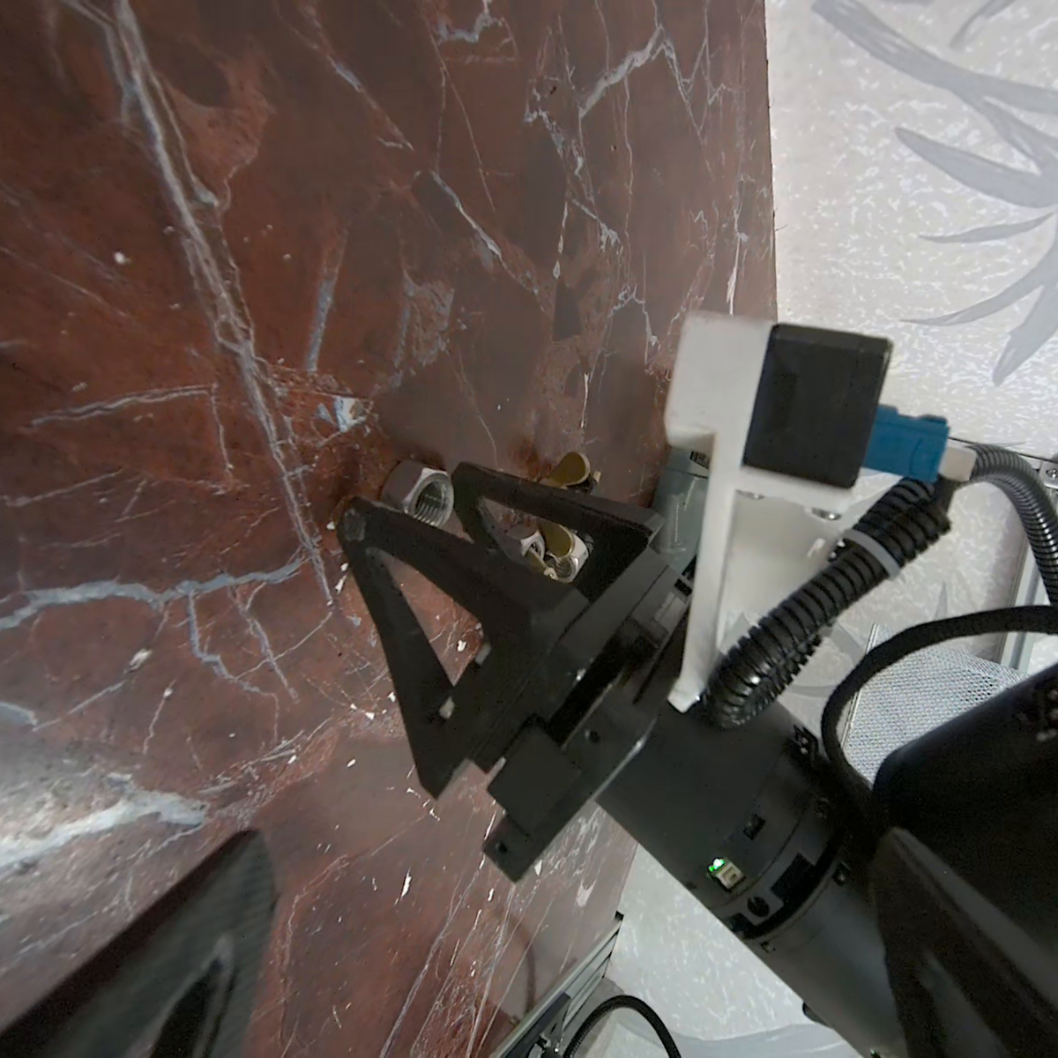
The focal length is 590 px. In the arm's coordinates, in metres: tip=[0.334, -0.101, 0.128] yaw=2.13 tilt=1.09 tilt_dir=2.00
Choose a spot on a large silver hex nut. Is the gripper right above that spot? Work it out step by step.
Large silver hex nut: pixel (419, 487)
Going straight down, the gripper lands at: (146, 624)
Error right in the picture: about 0.080 m
Error up in the picture: about -0.002 m
Picture right, in the arm's axes = (cos(yaw), sin(yaw)) = (cos(2.13), sin(2.13)) = (-0.531, 0.848)
Picture up, in the arm's axes = (-sin(yaw), cos(yaw)) = (-0.848, -0.531)
Move = error right * picture right + error up * picture up = 0.080 * (-0.531, 0.848) + (-0.002) * (-0.848, -0.531) = (-0.041, 0.069) m
Target = tip + move = (0.334, -0.101) + (-0.041, 0.069) = (0.293, -0.032) m
Length of the move = sqrt((-0.041)^2 + 0.069^2) = 0.080 m
Lined up (within 0.02 m)? 0.080 >= 0.02, so no
